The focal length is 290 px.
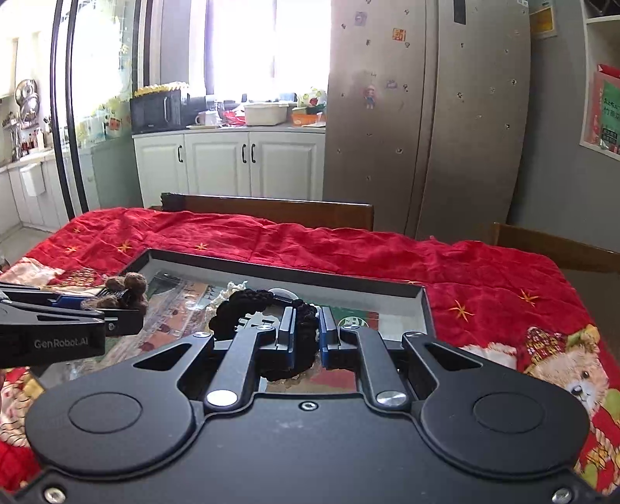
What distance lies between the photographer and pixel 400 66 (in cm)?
94.8

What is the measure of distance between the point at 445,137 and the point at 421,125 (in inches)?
4.50

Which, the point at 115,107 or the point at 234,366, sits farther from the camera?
the point at 115,107

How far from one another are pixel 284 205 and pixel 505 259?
417mm

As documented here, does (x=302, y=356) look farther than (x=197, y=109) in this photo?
No

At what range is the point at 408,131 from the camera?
106.9 cm

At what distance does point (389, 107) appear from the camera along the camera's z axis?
1040 millimetres

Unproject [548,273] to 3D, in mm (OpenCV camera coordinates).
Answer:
(383, 47, 339)

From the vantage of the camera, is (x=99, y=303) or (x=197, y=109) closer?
(x=99, y=303)

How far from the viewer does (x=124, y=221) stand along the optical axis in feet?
1.462

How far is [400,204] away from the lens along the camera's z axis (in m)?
1.216

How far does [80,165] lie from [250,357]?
6.628 feet

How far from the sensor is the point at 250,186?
169.1 cm

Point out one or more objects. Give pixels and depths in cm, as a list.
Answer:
- black crocheted scrunchie [248,306]: 13.7 cm
- clip [124,289]: 18.8 cm

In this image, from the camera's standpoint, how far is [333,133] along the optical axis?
113.5cm

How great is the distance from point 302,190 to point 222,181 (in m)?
0.509

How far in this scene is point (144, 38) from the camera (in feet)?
5.001

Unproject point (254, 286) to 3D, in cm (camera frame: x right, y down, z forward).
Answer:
(-5.7, 4.5, 30.0)
